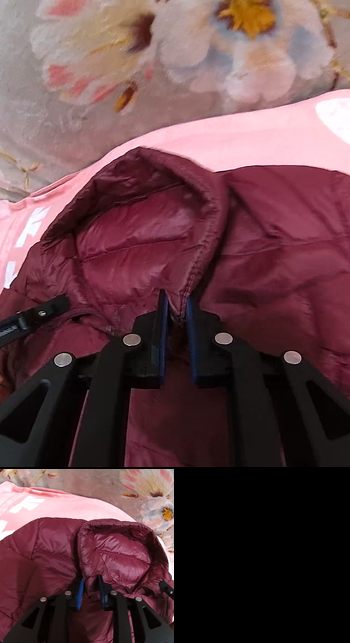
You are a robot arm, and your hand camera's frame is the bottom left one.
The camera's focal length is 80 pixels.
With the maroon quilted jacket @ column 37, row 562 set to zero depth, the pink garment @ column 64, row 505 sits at 0.089m.
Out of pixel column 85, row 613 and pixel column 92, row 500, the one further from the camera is pixel column 92, row 500.
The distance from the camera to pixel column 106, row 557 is 0.146m.
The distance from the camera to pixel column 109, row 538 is 0.161m.
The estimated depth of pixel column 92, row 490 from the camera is 0.202m.
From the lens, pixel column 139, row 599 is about 0.058m away.
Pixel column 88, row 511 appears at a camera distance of 0.193m.
